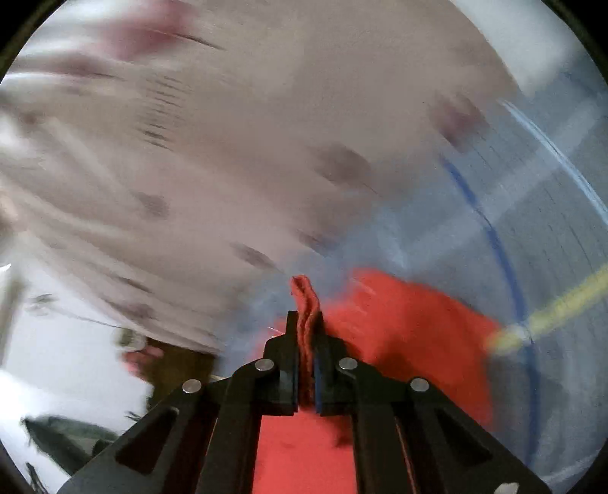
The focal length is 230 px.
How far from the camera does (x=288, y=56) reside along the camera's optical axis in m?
0.16

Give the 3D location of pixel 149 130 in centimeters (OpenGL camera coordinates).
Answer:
(-18.6, 15.4, -20.9)

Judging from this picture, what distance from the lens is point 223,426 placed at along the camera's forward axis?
0.165ft

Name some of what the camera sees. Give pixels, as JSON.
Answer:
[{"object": "garment", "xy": [410, 323]}]

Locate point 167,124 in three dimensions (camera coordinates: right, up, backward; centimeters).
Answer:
(-15.3, 15.0, -20.0)

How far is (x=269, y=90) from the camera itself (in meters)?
0.18

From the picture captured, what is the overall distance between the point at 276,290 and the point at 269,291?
2.9 cm

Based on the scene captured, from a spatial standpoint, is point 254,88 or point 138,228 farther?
point 138,228

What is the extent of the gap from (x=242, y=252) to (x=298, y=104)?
1.057ft

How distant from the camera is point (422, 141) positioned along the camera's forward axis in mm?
215

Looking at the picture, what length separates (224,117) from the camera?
0.20m

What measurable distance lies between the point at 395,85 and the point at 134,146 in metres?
0.33

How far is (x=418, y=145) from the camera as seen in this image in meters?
0.22

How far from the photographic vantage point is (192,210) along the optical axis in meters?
0.36

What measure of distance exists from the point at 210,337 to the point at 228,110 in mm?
847

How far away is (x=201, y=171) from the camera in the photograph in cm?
27.5

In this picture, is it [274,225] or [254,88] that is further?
[274,225]

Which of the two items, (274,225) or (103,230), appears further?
(103,230)
